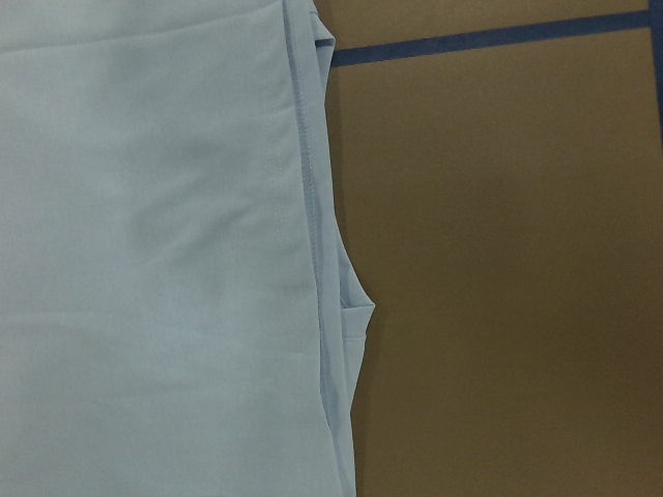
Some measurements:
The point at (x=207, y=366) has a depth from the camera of 29.1 centimeters.
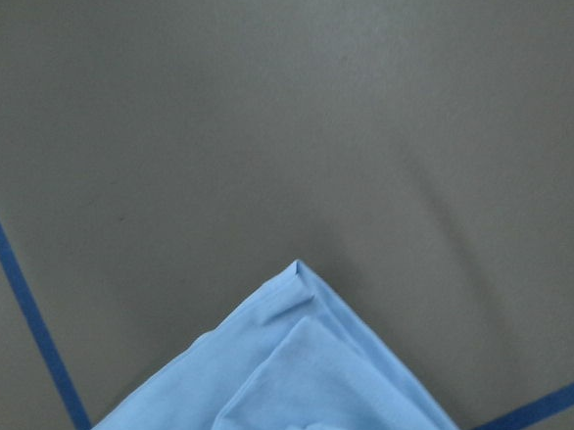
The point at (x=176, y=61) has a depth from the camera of 25.8 centimeters.
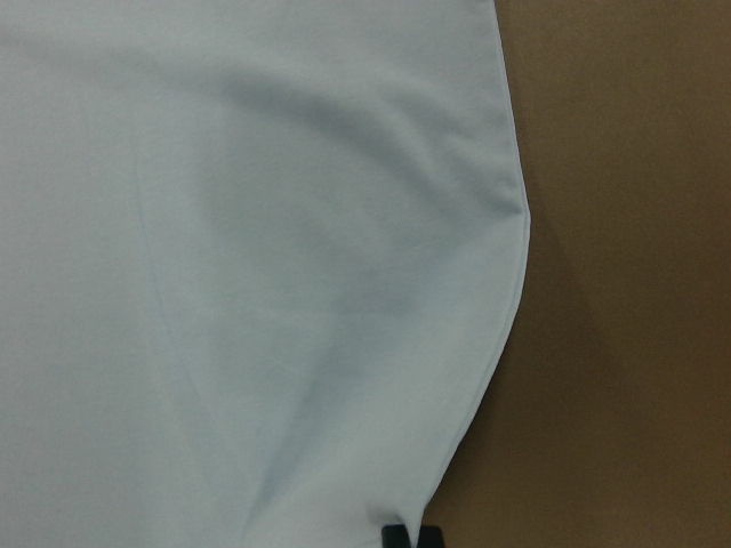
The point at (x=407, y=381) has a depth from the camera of 24.0 centimeters.
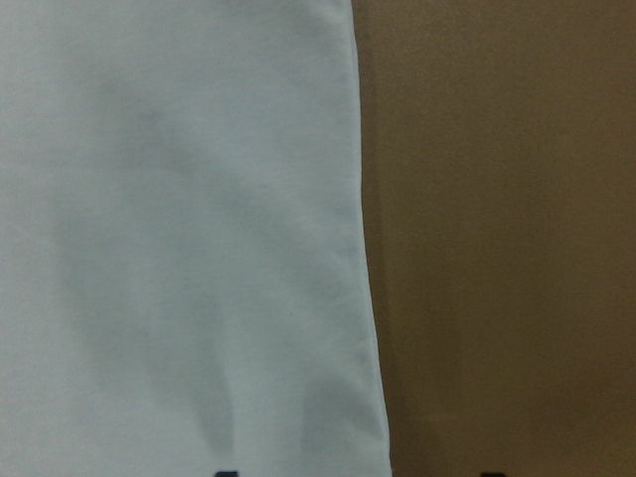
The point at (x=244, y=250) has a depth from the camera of 16.4 centimeters.
